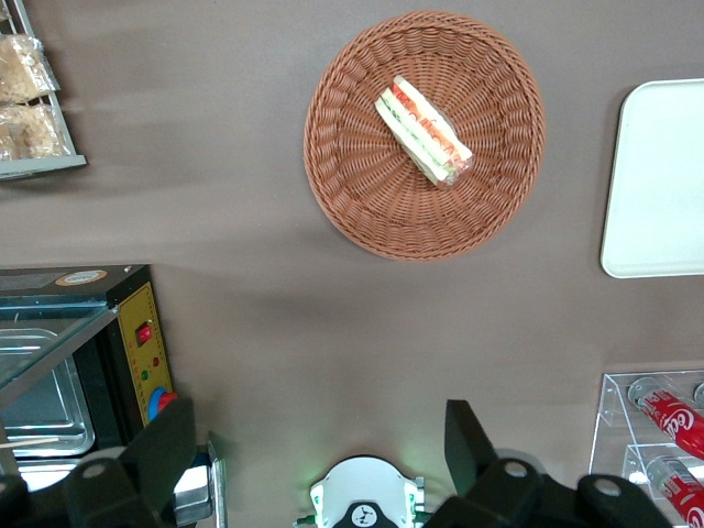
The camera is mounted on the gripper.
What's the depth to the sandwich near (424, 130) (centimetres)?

Approx. 46.7 cm.

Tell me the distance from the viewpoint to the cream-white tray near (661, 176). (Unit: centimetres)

Approx. 58.2 cm.

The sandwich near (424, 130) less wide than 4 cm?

Nope.

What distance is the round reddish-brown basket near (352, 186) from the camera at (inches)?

Approx. 22.7 in.

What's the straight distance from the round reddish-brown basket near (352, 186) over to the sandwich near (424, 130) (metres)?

Approx. 0.142 m.

